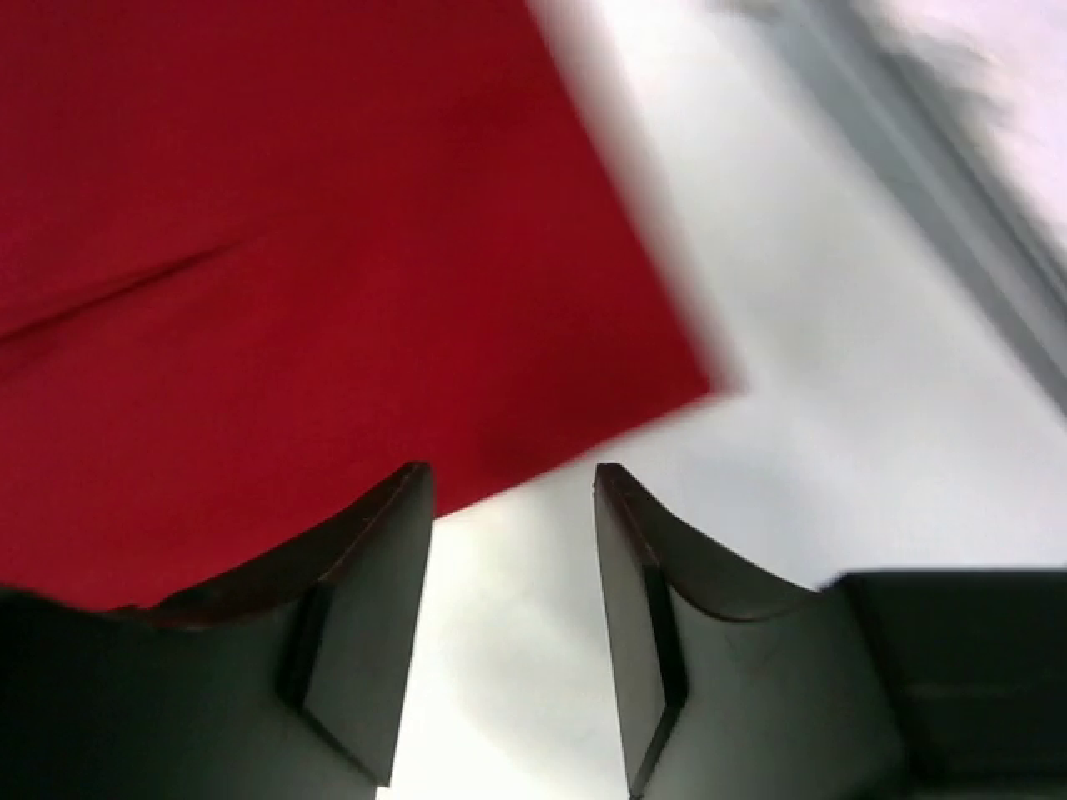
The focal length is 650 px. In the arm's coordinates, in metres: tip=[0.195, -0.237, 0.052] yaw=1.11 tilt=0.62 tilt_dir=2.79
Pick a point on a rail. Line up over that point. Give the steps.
Rail: at (934, 185)
Spot straight below the gripper: (533, 415)
Error right in the picture ≈ 0.111 m
Error up in the picture ≈ 0.066 m
Picture right, in the arm's axes = (cos(yaw), sin(yaw)) = (cos(1.11), sin(1.11)) = (0.445, 0.896)
Picture up, in the arm's axes = (-sin(yaw), cos(yaw)) = (-0.896, 0.445)
Move = error right × picture right + error up × picture up = 0.111 × (0.445, 0.896) + 0.066 × (-0.896, 0.445) = (-0.010, 0.129) m
Target = tip + move = (0.195, -0.237) + (-0.010, 0.129) = (0.185, -0.108) m
Length of the move = √((-0.010)² + 0.129²) = 0.129 m
Lined up already (within 0.02 m)? 0.129 ≥ 0.02, so no
